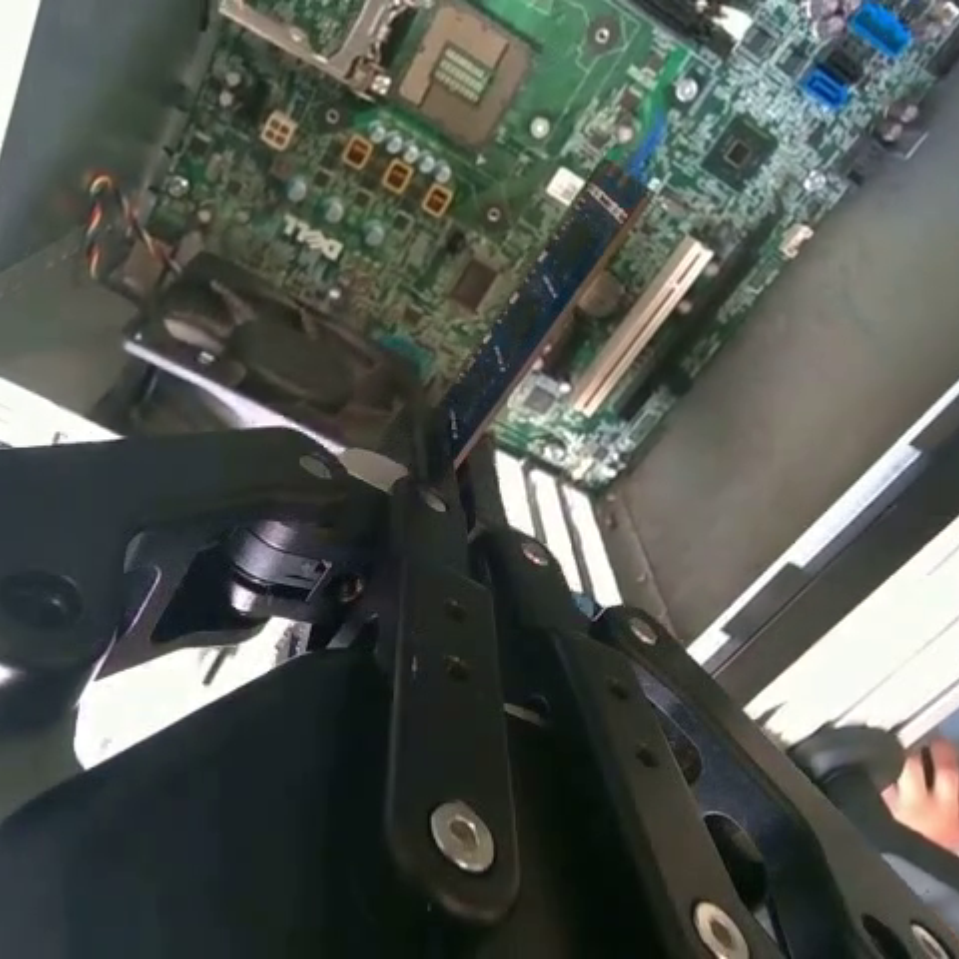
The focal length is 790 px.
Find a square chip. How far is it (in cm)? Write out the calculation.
Location: (462, 78)
Edges: (418, 50), (512, 98)
Size in pixels = sqrt((512 - 418)^2 + (98 - 50)^2) = 106 px
Physical size ≈ 4.0 cm
Depth = focal length * physical size / size in pixels = 790 * 4.0 / 106 = 29.8 cm
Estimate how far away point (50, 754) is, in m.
0.068
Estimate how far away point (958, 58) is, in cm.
29.0
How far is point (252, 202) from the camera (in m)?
0.325
